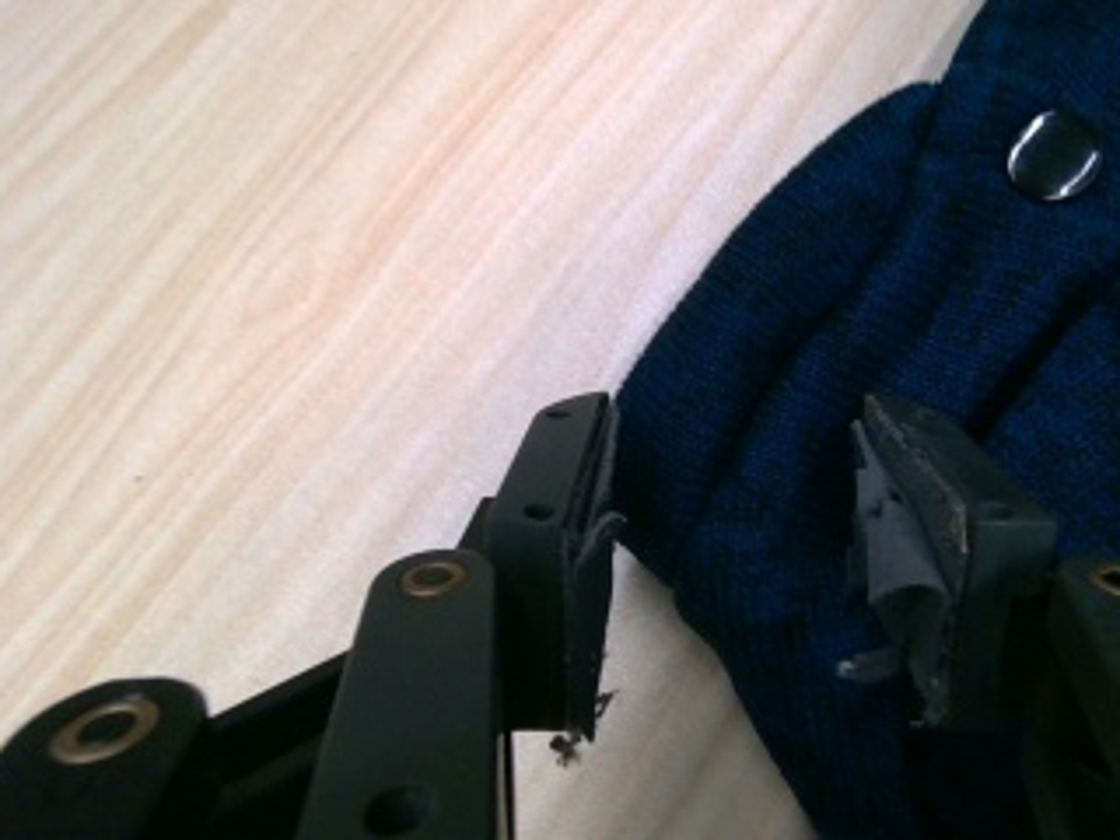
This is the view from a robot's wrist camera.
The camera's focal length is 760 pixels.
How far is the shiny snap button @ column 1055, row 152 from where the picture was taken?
10.7 centimetres
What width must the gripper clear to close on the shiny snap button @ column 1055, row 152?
1.2 centimetres
